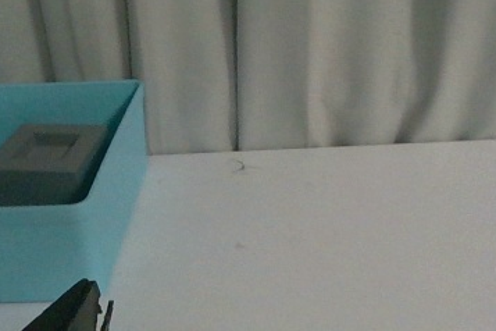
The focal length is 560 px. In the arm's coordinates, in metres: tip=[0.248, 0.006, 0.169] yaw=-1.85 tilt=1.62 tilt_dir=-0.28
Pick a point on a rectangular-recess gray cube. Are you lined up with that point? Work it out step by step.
Rectangular-recess gray cube: pixel (47, 163)
Going straight down, the gripper lands: below the picture
Error right in the picture ~ -0.201 m
Error up in the picture ~ 0.357 m
Picture right, in the arm's axes = (cos(yaw), sin(yaw)) = (cos(-1.85), sin(-1.85)) = (-0.276, -0.961)
Picture up, in the arm's axes = (-sin(yaw), cos(yaw)) = (0.961, -0.276)
Move = error right * picture right + error up * picture up = -0.201 * (-0.276, -0.961) + 0.357 * (0.961, -0.276) = (0.399, 0.095) m
Goal = tip + move = (0.248, 0.006) + (0.399, 0.095) = (0.647, 0.101) m
Distance to move = sqrt(0.399**2 + 0.095**2) = 0.410 m
Lined up (within 0.02 m)? 0.410 >= 0.02, so no
